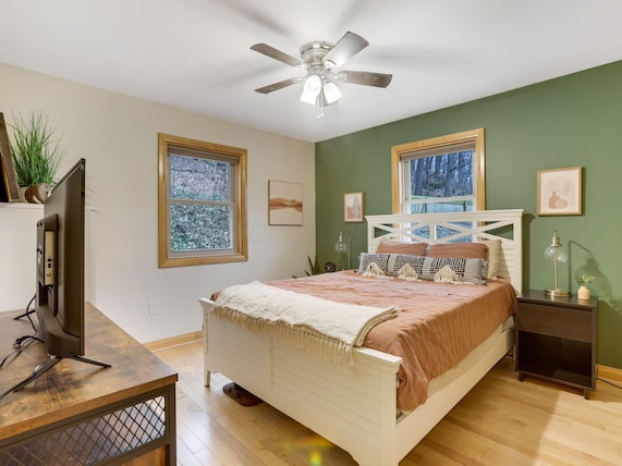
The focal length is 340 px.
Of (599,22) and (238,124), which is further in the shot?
(238,124)

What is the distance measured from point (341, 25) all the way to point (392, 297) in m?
1.77

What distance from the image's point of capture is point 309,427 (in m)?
1.77

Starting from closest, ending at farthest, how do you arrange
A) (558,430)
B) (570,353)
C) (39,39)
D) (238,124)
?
(558,430) < (39,39) < (570,353) < (238,124)

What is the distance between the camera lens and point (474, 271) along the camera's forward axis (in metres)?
2.77

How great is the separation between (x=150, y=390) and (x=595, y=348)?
272cm

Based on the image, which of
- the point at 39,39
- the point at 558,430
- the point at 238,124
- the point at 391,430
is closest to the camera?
the point at 391,430

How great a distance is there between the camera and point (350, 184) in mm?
4439

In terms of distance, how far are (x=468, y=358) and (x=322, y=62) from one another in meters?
2.14

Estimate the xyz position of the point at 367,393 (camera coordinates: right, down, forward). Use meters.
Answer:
(0.25, 0.72, 1.51)

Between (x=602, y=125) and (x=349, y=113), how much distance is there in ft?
7.24

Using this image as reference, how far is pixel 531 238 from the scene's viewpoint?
2953 mm

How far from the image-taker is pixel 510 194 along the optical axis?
3.09m

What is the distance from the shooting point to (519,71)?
106 inches

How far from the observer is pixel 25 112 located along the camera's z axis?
2.69 meters

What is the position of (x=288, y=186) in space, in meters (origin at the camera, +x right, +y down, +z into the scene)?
(-0.30, -0.62, 4.54)

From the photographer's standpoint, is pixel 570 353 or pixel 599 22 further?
pixel 570 353

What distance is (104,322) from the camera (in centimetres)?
164

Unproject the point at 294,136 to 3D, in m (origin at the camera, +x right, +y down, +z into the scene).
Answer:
(-0.22, -1.30, 4.56)

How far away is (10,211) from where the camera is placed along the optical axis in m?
2.15

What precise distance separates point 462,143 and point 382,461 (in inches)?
118

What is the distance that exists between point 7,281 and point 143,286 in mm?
1227

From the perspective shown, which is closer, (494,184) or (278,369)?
(278,369)
